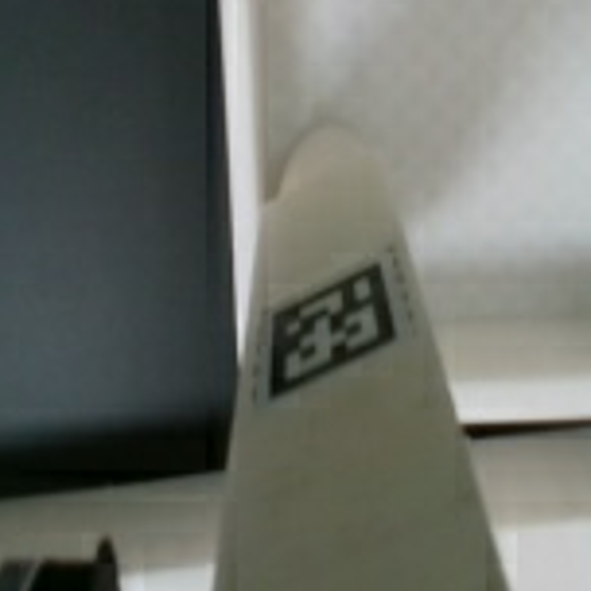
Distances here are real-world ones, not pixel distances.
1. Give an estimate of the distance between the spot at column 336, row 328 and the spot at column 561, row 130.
about 4 inches
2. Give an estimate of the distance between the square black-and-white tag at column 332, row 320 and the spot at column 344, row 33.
about 3 inches
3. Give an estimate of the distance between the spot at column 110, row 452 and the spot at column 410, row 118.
about 4 inches
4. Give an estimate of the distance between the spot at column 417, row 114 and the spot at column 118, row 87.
about 3 inches
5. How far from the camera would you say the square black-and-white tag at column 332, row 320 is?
about 4 inches
